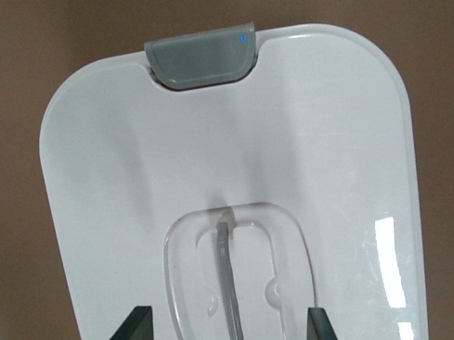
1. From this view, does the grey clip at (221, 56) appear narrower than 1.5 centimetres?
no
2. I need the image direction: is the grey clip up or down from the lid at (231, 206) in this shot?
up
